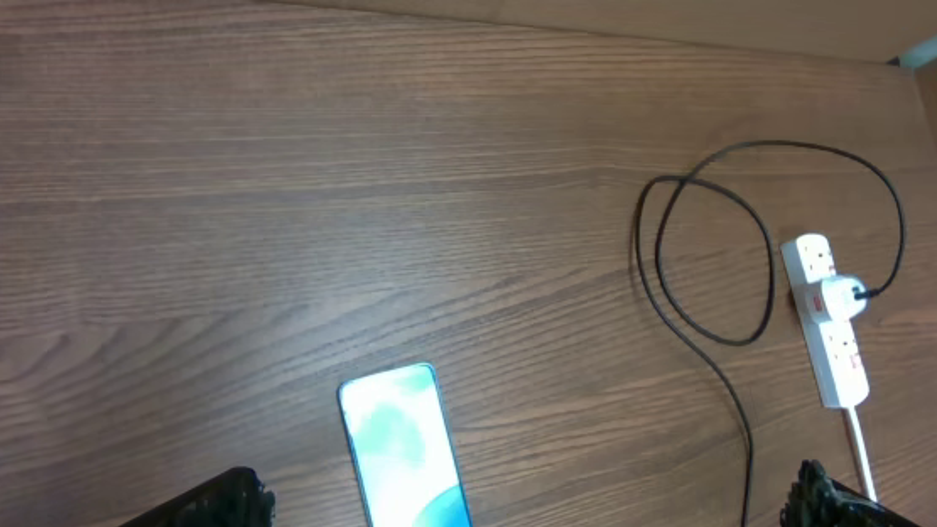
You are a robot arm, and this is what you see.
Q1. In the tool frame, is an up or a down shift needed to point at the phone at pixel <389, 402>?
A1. The gripper should go down.

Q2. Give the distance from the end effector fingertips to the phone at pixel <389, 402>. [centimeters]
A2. Close to 35.7 cm.

